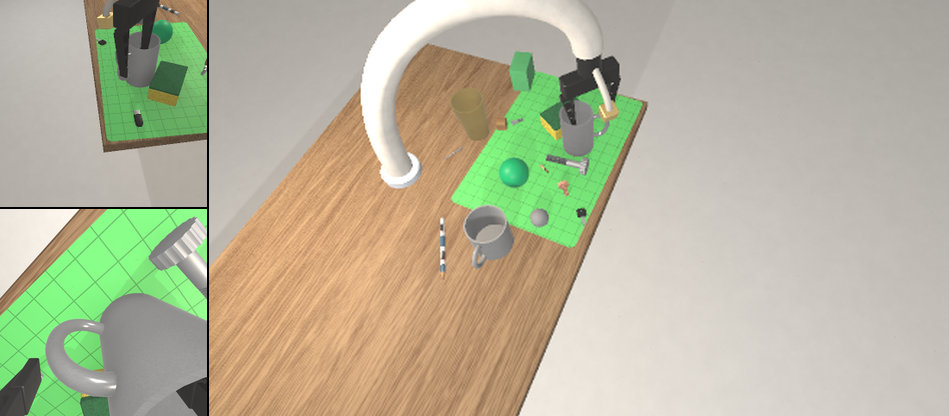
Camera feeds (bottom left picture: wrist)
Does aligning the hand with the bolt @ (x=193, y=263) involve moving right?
yes
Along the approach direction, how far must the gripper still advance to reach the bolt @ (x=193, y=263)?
about 3.2cm
